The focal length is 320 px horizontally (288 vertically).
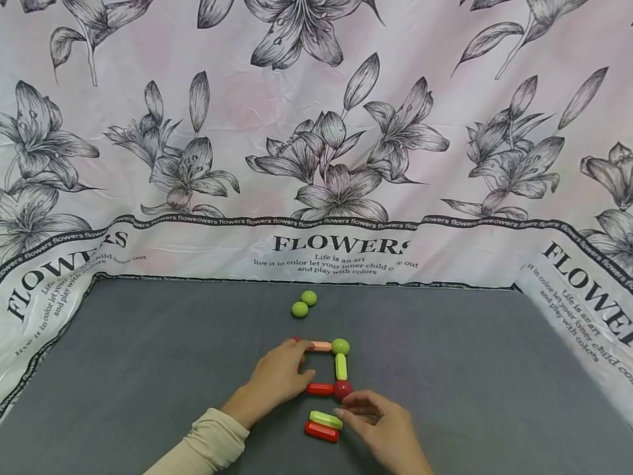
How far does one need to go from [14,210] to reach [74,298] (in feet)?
0.835

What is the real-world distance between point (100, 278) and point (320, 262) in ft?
1.740

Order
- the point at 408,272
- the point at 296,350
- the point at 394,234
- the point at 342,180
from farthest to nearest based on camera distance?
the point at 408,272 > the point at 394,234 > the point at 342,180 > the point at 296,350

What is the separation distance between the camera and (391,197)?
0.624m

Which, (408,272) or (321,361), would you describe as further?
(408,272)

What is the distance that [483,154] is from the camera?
0.609 metres

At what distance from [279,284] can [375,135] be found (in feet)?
1.372

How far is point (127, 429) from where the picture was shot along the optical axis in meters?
0.477

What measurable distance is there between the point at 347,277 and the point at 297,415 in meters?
0.340

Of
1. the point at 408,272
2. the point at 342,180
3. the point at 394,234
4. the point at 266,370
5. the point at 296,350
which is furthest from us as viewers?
the point at 408,272

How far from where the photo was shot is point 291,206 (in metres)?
0.628

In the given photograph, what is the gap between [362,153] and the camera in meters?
0.561

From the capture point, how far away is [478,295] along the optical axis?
80.0 cm

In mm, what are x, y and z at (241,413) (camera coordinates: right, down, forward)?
(-98, 253, 407)

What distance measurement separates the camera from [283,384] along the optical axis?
0.449 meters

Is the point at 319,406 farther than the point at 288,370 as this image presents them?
Yes

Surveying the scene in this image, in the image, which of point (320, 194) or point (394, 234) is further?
point (394, 234)

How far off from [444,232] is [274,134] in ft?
1.373

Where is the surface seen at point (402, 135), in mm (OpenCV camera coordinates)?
(145, -193, 568)

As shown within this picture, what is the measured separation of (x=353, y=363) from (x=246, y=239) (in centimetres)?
34.3

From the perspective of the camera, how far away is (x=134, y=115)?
0.491 meters

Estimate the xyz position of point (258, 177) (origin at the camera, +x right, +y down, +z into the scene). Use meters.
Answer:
(-0.105, -0.121, 0.575)

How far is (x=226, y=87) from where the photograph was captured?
0.470 m
